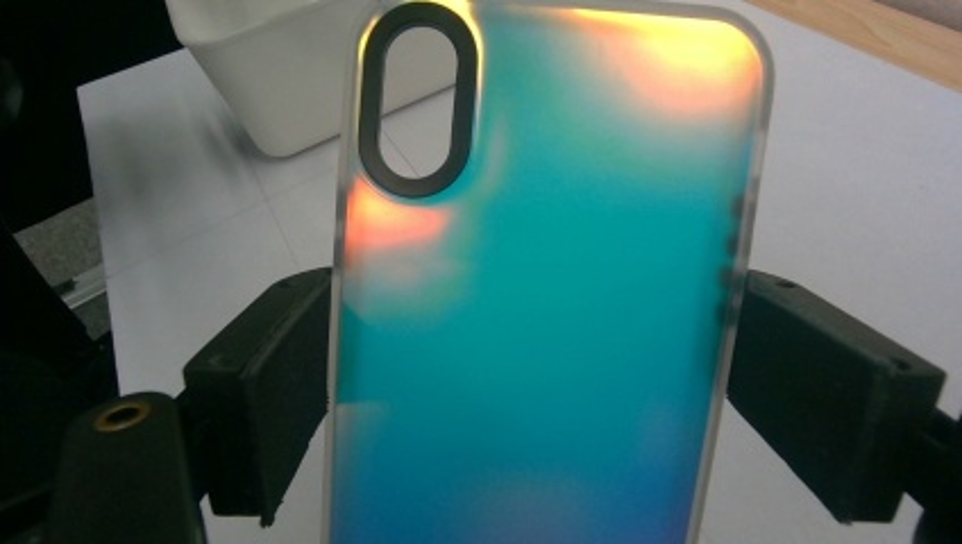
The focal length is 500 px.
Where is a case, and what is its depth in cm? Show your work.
Pixel: (545, 295)
Endpoints: (336, 262), (743, 289)
Apparent size = sqrt((743 - 336)^2 + (289 - 262)^2) = 408 px
Actual size ≈ 6.4 cm
Depth = focal length * actual size / apparent size = 500 * 6.4 / 408 = 7.8 cm
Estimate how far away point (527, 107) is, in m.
0.074
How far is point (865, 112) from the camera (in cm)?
30.2
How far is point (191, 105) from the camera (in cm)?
40.4
